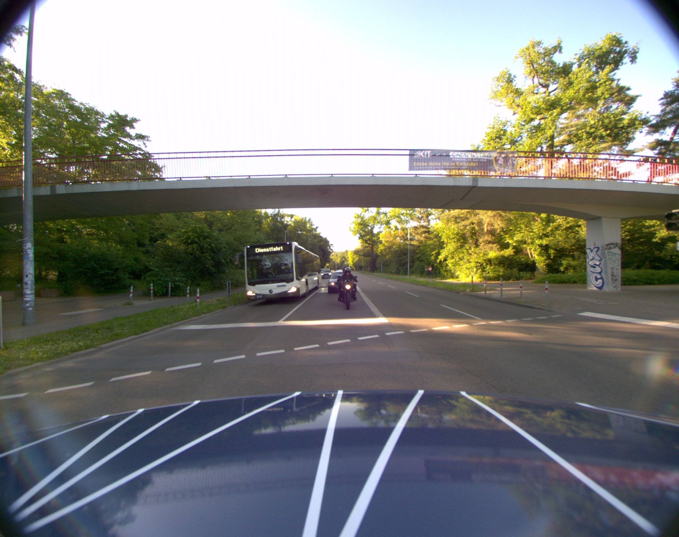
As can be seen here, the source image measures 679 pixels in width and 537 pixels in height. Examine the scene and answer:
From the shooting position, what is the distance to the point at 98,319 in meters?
8.77

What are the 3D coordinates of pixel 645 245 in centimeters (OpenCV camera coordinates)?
(2773, -239, 2172)

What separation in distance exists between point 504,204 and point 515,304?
5.25 metres

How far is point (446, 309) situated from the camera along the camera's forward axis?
956 cm

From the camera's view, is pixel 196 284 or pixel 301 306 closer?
pixel 301 306

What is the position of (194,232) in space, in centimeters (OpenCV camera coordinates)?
(-1097, -288, 1786)

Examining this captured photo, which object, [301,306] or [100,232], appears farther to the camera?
[100,232]

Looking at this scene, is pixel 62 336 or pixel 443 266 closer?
pixel 62 336

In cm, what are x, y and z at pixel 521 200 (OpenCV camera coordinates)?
(896, -351, 1185)

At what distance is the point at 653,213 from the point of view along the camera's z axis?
12.2 meters

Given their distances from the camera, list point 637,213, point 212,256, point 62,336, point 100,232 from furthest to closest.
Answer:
point 100,232 > point 212,256 > point 637,213 > point 62,336

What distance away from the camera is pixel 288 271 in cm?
1216

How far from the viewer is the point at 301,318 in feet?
27.1

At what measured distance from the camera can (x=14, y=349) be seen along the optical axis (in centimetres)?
547

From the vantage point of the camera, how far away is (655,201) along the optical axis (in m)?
11.3

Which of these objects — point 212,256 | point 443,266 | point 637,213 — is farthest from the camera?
point 443,266

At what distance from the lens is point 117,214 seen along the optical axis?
44.0 ft

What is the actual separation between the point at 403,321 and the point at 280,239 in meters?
44.7

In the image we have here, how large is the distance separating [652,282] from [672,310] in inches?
403

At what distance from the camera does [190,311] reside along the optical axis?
1019cm

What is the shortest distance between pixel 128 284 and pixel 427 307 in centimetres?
2339

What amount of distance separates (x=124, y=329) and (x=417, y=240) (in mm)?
40149

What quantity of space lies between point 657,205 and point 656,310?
717 centimetres
